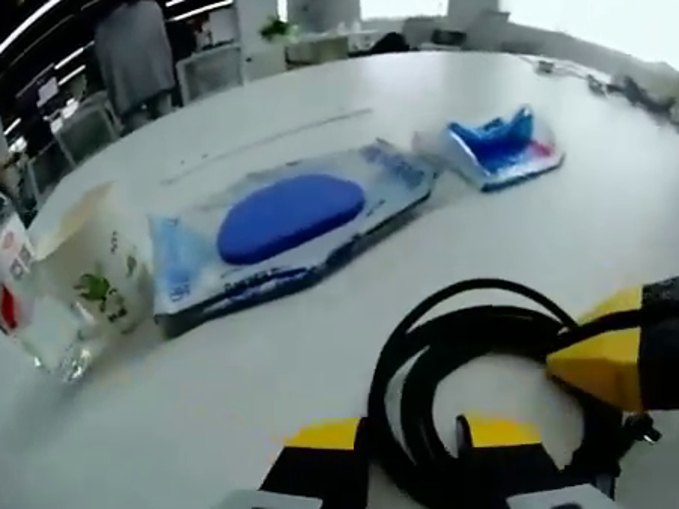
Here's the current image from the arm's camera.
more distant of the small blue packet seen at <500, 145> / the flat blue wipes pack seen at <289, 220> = the small blue packet
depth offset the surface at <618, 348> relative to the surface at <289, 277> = -10.4 cm
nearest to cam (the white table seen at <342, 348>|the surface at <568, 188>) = the white table seen at <342, 348>
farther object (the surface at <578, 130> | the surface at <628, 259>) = the surface at <578, 130>
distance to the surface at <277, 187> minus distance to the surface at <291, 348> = 9.4 cm
